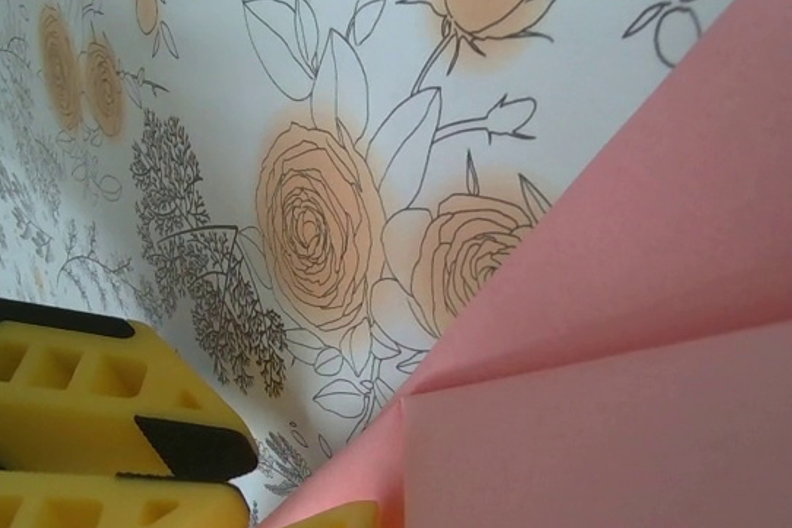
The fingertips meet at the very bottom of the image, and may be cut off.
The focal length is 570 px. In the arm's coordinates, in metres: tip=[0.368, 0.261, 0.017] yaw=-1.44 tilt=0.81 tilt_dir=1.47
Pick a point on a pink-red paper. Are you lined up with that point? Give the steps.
Pink-red paper: at (722, 215)
Going straight down, the gripper lands at: (420, 524)
Offset right in the picture ≈ 0.039 m
Offset up in the picture ≈ 0.052 m
Picture right, in the arm's axes = (cos(yaw), sin(yaw)) = (cos(-1.44), sin(-1.44)) = (0.130, -0.991)
Picture up, in the arm's axes = (-sin(yaw), cos(yaw)) = (0.991, 0.130)
Move = offset right × picture right + offset up × picture up = 0.039 × (0.130, -0.991) + 0.052 × (0.991, 0.130) = (0.057, -0.032) m
New position = tip + move = (0.368, 0.261) + (0.057, -0.032) = (0.425, 0.229) m
Length of the move = √(0.057² + (-0.032)²) = 0.065 m
Lined up (within 0.02 m)? 0.065 ≥ 0.02, so no
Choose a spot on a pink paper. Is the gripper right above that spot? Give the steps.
Pink paper: at (669, 500)
Going straight down, the gripper lands at: (420, 524)
Offset right in the picture ≈ 0.041 m
Offset up in the picture ≈ 0.027 m
Picture right, in the arm's axes = (cos(yaw), sin(yaw)) = (cos(-1.44), sin(-1.44)) = (0.130, -0.991)
Picture up, in the arm's axes = (-sin(yaw), cos(yaw)) = (0.991, 0.130)
Move = offset right × picture right + offset up × picture up = 0.041 × (0.130, -0.991) + 0.027 × (0.991, 0.130) = (0.032, -0.037) m
New position = tip + move = (0.368, 0.261) + (0.032, -0.037) = (0.400, 0.224) m
Length of the move = √(0.032² + (-0.037)²) = 0.049 m
Lined up (within 0.02 m)? 0.049 ≥ 0.02, so no
